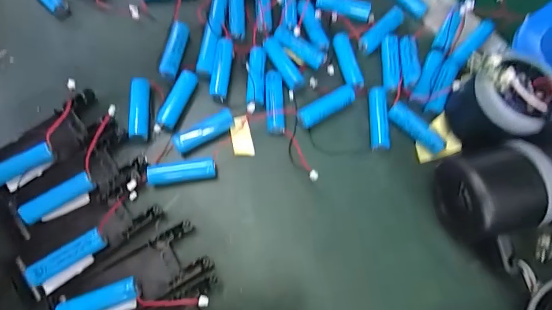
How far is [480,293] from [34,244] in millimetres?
316

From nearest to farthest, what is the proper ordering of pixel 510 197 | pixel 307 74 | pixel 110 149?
1. pixel 510 197
2. pixel 110 149
3. pixel 307 74

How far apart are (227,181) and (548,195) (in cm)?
21.5

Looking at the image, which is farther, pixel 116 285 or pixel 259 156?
pixel 259 156

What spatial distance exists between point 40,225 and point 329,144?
221mm

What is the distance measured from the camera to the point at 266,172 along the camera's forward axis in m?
0.281

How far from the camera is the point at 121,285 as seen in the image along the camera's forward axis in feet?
0.761

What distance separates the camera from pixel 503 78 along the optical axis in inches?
9.21

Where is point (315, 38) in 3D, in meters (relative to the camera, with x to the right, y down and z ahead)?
(0.033, -0.100, 0.305)

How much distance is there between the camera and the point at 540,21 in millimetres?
276

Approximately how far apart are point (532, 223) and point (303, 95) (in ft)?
0.597

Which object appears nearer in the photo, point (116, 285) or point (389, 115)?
point (116, 285)

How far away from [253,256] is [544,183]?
20.2 centimetres

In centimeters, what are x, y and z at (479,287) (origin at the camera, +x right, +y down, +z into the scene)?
(14.2, 9.3, 24.8)

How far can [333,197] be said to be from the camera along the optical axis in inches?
10.92

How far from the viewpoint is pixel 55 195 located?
0.252m

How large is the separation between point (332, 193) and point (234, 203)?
0.077 meters

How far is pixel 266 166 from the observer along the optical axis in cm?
28.1

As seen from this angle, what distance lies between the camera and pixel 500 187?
9.00 inches

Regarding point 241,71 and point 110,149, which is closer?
point 110,149

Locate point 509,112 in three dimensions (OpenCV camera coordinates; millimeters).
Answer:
(154, -28, 235)

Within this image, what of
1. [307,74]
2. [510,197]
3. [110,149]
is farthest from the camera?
[307,74]

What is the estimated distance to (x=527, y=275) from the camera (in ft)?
0.740
